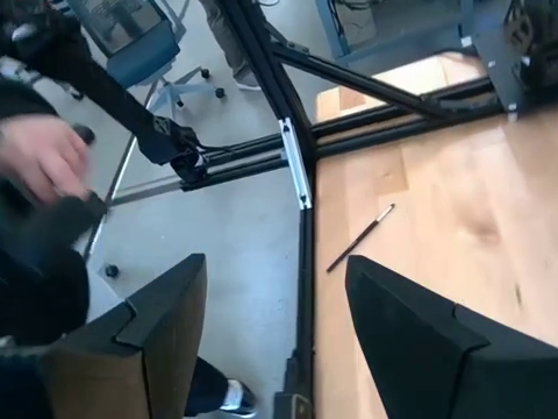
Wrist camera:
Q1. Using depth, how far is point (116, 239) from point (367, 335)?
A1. approximately 2288 mm

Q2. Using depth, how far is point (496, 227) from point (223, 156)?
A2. approximately 492 mm

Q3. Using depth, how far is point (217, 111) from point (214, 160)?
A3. approximately 1852 mm

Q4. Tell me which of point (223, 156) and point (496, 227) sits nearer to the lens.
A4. point (496, 227)

